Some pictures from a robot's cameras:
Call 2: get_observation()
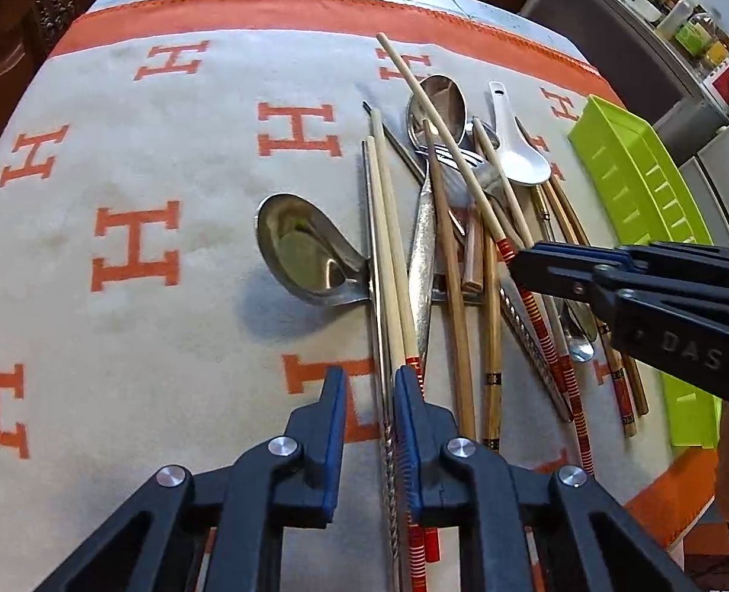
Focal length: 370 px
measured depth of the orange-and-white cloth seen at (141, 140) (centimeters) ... 16.3
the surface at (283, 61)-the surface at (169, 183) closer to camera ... surface at (169, 183)
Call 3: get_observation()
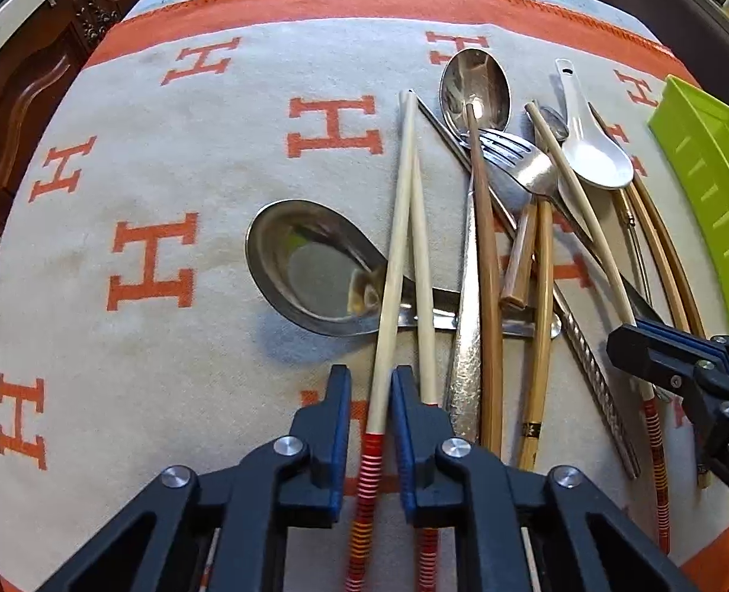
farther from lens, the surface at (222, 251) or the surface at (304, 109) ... surface at (304, 109)
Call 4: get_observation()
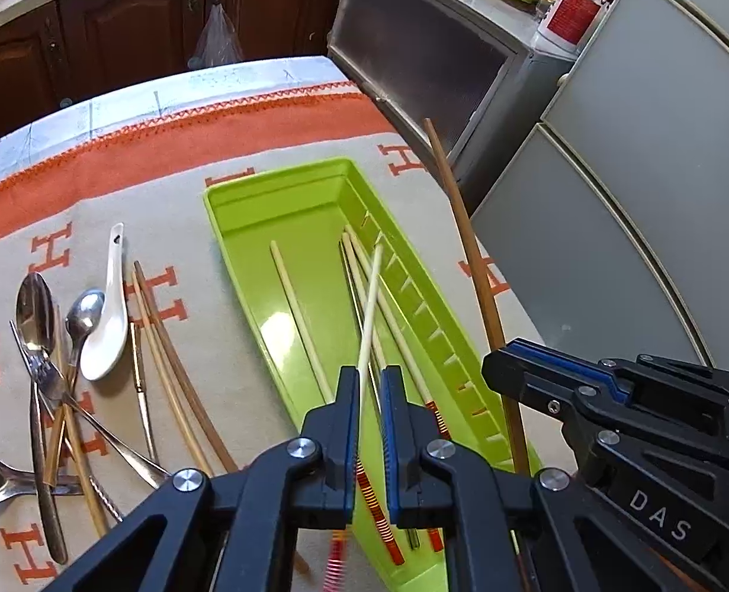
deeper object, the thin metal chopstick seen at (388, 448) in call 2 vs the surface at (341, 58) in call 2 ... surface at (341, 58) in call 2
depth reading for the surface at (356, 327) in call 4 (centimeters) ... 25.4
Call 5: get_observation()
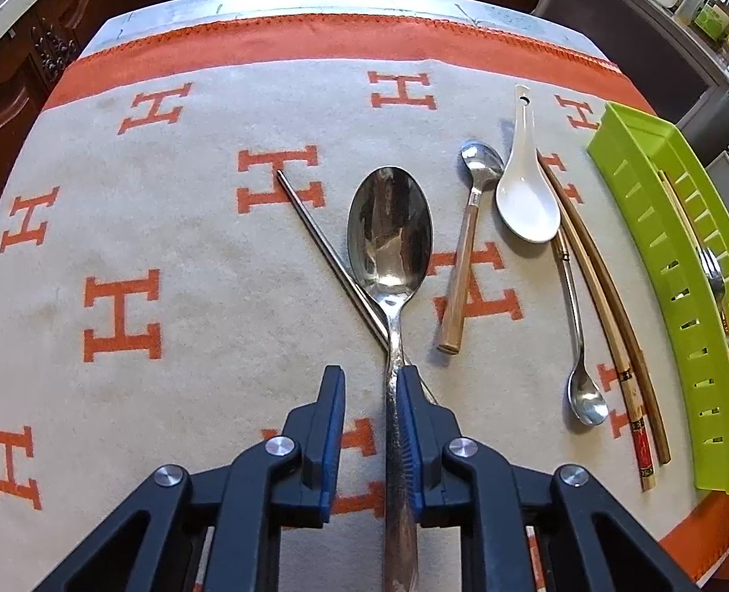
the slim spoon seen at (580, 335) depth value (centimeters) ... 16.8
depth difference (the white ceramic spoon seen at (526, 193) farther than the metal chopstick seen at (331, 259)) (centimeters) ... 2.9
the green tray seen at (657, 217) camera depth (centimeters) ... 18.2
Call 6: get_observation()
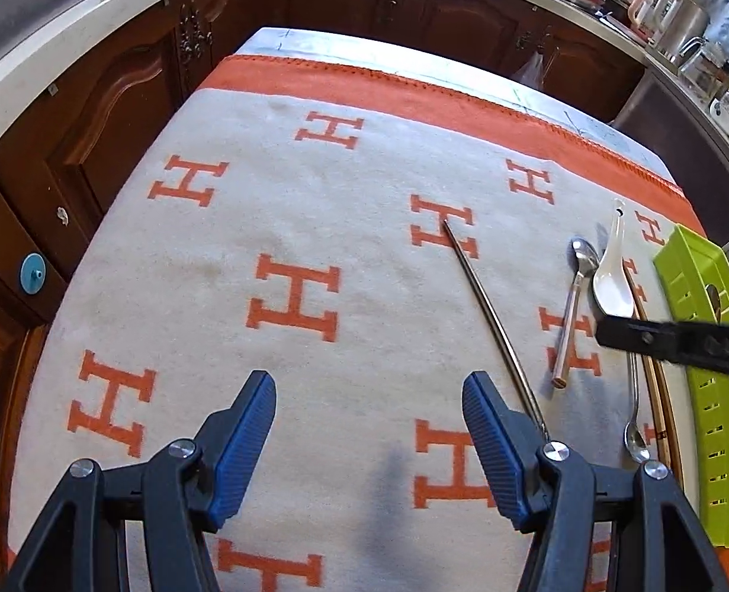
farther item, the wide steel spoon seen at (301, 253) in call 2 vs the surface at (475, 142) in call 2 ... surface at (475, 142) in call 2
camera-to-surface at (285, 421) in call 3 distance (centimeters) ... 12.3
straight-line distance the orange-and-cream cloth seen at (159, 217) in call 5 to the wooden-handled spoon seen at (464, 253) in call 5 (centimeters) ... 15.8
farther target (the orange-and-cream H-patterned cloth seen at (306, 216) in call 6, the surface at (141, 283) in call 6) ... orange-and-cream H-patterned cloth seen at (306, 216) in call 6
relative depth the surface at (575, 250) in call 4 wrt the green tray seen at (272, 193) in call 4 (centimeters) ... 28.0
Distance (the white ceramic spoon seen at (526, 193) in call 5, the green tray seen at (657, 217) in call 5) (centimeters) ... 10.1
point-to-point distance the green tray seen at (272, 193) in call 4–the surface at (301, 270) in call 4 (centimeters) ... 6.1
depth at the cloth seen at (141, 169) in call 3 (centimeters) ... 15.7
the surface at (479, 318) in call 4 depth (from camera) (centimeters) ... 28.5
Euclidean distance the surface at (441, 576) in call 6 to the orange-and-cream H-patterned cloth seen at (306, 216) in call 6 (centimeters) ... 21.2
